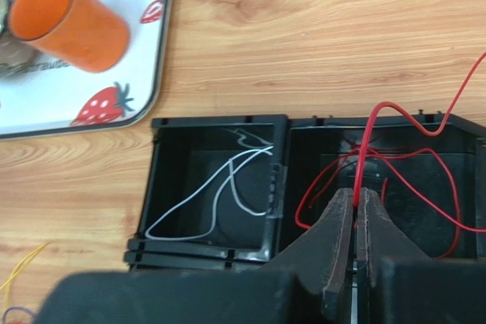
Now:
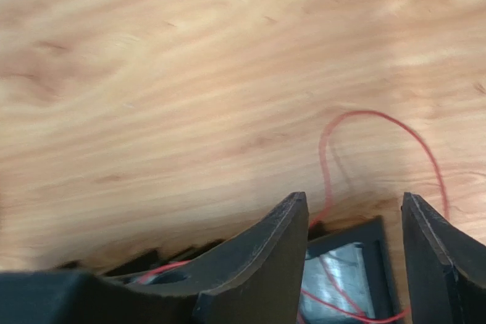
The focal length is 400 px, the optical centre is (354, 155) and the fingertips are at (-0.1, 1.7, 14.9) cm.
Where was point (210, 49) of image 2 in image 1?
[382, 6]
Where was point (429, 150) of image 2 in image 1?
out of view
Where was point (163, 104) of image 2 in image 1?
[331, 37]
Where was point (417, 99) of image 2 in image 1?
out of view
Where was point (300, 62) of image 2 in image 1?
[450, 25]
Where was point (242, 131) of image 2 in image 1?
[389, 65]
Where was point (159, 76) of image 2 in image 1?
[334, 18]
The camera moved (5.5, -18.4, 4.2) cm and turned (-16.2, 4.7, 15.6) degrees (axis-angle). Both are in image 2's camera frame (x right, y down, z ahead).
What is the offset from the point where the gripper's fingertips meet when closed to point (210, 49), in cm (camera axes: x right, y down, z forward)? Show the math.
Same point in image 1: (382, 6)
Lens distortion: small
Corrected for the turn = (382, 6) rotated by (16.2, -4.7, -15.6) degrees = (286, -139)
Shift in y = -139 - 49 = -188 px
Pixels from centre = -139 - 155 = -294 px
Depth = (focal length * move down - pixels from centre * move ahead) / shift = (400 * (-18.4) - (-294) * 4.2) / (-188) = (-7360 - (-1234.8)) / (-188) = -6125.2 / (-188) = 32.6 cm
Right of the camera = (x - centre x) * depth / focal length = (210 - 354) * 32.6 / 400 = -11.7 cm
Down from the camera = (y - centre y) * depth / focal length = (49 - 155) * 32.6 / 400 = -8.6 cm
Offset = (right, down, depth) - fingertips = (-11.7, -8.6, 32.6) - (-0.1, 1.7, 14.9) = (-11.6, -10.3, 17.7) cm
Would the fingertips close on that exact spot? no
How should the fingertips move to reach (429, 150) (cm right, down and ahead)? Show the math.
Same point in image 1: out of view, so can't triangulate
Depth by eye ~ 30.1 cm
Right of the camera = (x - centre x) * depth / focal length = (429 - 354) * 30.1 / 400 = 5.6 cm
Down from the camera = (y - centre y) * depth / focal length = (150 - 155) * 30.1 / 400 = -0.4 cm
Offset = (right, down, depth) - fingertips = (5.6, -0.4, 30.1) - (-0.1, 1.7, 14.9) = (5.7, -2.1, 15.2) cm
Would the fingertips close on that exact spot? no
